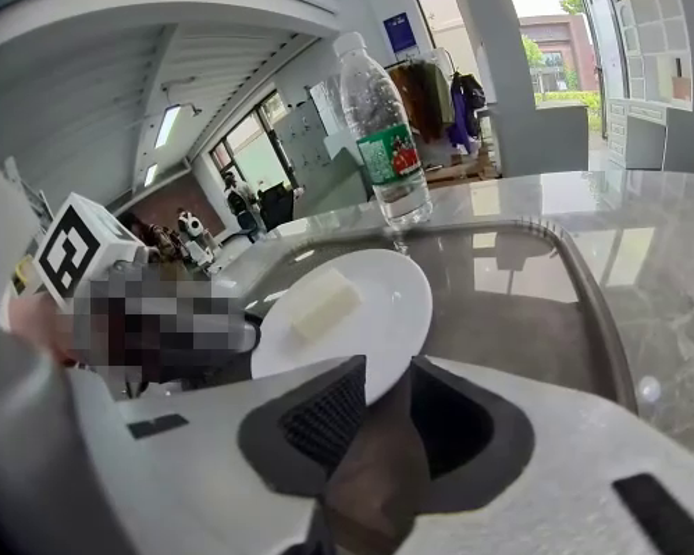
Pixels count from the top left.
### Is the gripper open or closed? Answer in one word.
Open

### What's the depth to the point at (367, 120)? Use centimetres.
17.8 centimeters

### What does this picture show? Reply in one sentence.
A gripper is held over a tray on a shiny table, with a pale block on a white plate and a clear bottle nearby, in a room with clothes hanging in the background.

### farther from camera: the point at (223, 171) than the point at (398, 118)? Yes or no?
yes

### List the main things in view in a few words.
Gripper, plate, pale block, tray, bottle, table, hanging clothes

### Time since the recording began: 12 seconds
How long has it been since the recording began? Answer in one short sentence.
It has been 12 seconds since the recording began.

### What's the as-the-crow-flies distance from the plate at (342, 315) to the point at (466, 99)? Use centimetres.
262.7 centimeters

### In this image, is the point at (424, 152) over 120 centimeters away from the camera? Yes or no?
yes

